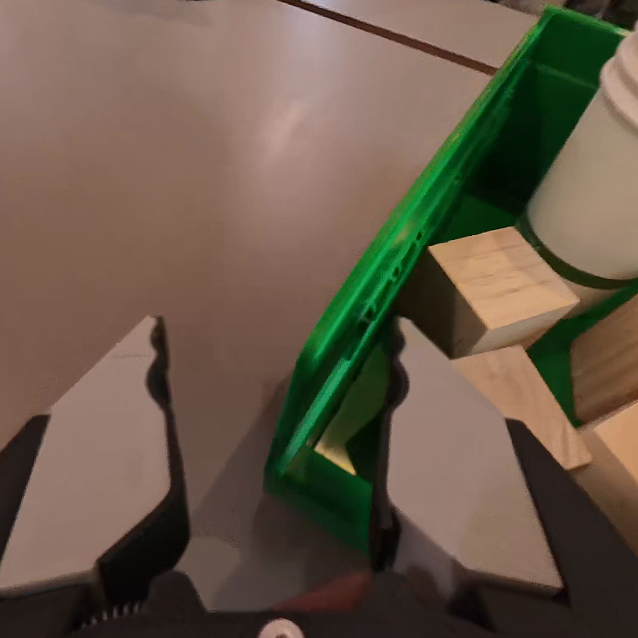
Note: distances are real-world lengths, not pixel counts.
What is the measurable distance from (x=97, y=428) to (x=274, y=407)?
0.413 ft

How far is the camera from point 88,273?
225mm

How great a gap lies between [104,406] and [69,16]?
44.0cm

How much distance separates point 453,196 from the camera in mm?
234

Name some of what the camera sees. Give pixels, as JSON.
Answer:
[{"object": "green bin", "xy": [375, 315]}]

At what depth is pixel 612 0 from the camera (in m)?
1.795

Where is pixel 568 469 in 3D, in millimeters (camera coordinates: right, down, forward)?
(87, 55, 154)

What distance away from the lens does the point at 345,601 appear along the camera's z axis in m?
0.157

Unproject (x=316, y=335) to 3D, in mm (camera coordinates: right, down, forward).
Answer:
(-1, 5, 104)

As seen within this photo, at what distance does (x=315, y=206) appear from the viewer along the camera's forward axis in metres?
0.292

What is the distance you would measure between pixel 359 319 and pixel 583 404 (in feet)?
0.504

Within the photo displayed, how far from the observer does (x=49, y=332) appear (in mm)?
199

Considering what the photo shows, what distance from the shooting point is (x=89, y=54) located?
34.8 centimetres

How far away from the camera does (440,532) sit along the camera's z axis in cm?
6.6
